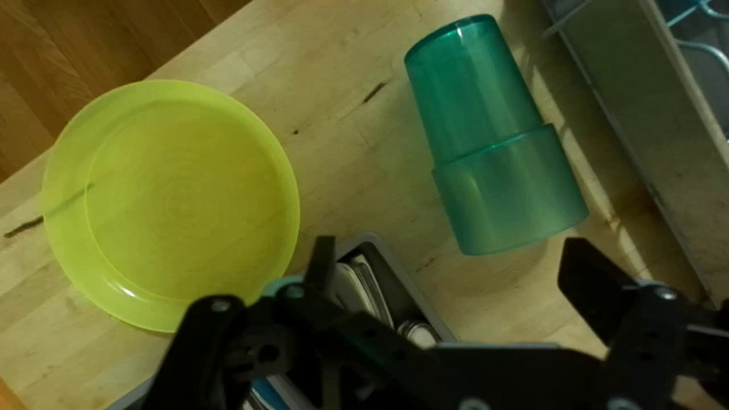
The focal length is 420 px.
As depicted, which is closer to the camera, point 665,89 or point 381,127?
point 665,89

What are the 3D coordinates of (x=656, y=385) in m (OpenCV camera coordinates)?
(0.051, 0.032, 0.074)

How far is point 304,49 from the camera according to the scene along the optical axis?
1.024 feet

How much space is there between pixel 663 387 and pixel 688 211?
0.236 meters

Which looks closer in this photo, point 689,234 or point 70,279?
point 689,234

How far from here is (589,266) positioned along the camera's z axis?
138 mm

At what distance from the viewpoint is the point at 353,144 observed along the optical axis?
32.2cm

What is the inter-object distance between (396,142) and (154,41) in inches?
44.39

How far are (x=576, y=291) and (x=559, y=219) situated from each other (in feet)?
0.363

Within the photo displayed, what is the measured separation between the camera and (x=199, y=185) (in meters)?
0.321

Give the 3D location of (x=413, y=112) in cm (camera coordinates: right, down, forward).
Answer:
(3.5, -7.2, 32.0)

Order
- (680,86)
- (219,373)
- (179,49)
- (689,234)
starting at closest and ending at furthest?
(219,373) → (680,86) → (689,234) → (179,49)

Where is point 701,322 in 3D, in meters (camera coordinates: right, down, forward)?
(0.088, 0.031, 0.111)

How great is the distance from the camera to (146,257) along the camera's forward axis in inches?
12.90

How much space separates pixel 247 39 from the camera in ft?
1.017

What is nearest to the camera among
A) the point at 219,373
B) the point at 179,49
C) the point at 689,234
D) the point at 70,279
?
the point at 219,373

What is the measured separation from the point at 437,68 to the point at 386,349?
8.24 inches

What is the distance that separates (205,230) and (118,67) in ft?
3.635

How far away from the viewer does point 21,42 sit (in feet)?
3.849

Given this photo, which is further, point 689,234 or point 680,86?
point 689,234

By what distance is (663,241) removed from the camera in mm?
338

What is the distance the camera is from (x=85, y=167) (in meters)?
0.317

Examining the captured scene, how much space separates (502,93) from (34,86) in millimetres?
1415
